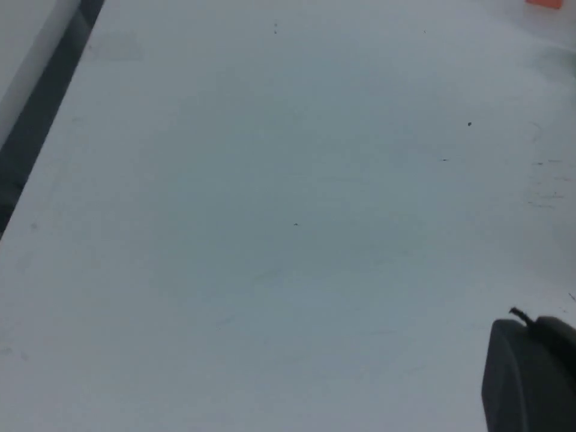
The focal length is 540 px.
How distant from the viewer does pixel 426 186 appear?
0.46m

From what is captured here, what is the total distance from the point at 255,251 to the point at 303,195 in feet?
0.22

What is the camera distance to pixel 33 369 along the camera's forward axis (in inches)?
16.92

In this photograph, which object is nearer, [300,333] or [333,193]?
[300,333]

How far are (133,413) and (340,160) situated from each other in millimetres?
268

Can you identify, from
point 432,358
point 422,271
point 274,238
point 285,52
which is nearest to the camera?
point 432,358

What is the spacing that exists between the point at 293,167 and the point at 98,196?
7.22 inches

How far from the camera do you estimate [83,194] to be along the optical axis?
0.52m

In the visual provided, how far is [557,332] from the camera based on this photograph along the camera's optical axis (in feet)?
0.34

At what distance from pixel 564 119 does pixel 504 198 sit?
10.3 cm

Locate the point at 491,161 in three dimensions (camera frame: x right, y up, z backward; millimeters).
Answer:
(176, 47, -463)

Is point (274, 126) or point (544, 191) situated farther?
point (274, 126)

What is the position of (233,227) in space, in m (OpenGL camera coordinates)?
(-0.047, -0.010, -0.471)

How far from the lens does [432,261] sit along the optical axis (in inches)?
16.63

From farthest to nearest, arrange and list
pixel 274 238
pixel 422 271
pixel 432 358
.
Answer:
pixel 274 238 → pixel 422 271 → pixel 432 358

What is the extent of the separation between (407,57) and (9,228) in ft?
1.36

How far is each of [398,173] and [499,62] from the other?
164mm

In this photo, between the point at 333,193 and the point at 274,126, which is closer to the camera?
the point at 333,193

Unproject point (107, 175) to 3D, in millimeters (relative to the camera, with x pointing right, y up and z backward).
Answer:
(-171, 38, -527)

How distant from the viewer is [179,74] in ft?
1.93

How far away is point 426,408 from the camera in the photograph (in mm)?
365

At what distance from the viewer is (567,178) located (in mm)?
442

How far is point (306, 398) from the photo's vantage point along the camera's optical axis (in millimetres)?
382
